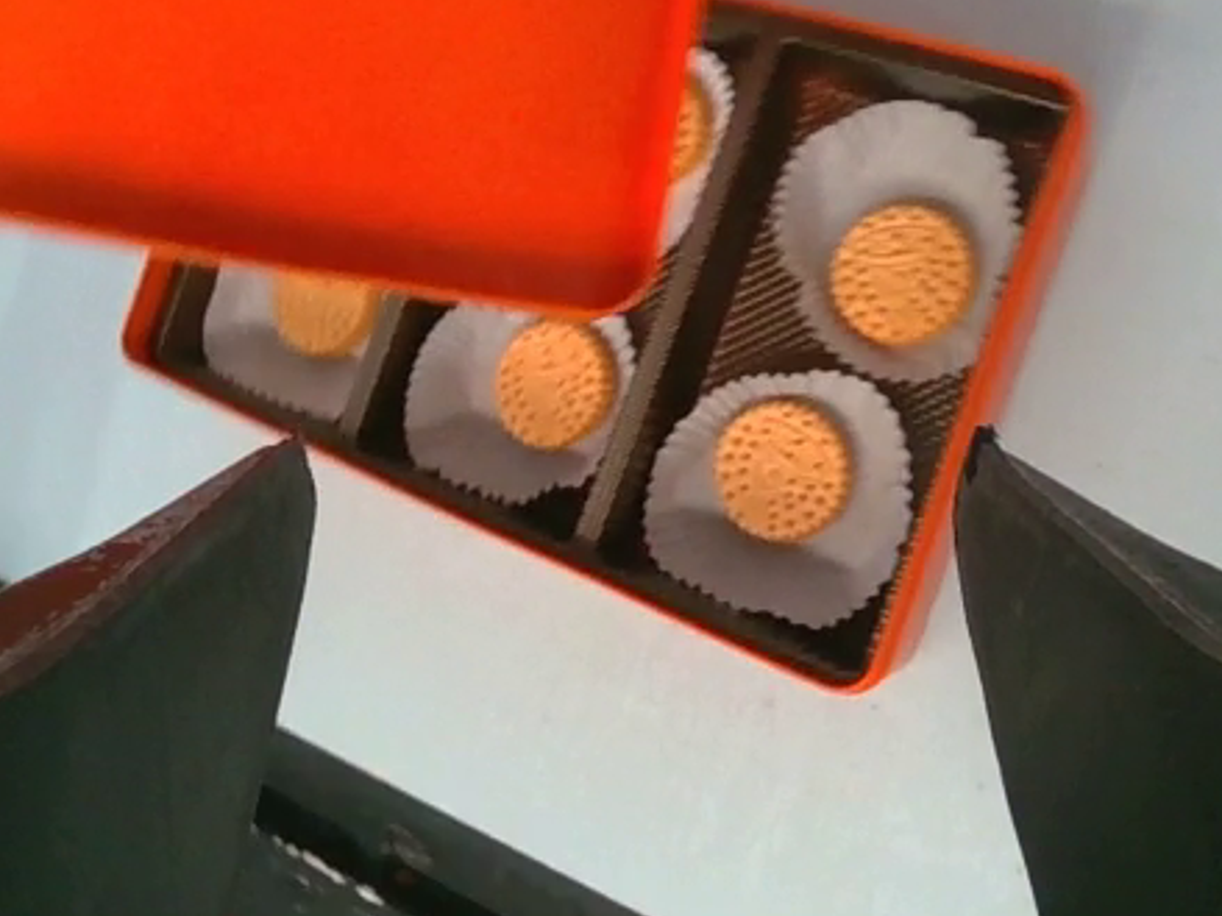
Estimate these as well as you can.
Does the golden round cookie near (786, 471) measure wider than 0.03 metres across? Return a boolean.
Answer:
true
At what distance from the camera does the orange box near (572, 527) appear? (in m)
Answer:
0.422 metres
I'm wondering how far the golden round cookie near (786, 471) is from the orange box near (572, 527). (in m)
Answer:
0.078 metres
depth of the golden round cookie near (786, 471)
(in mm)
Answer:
409 millimetres
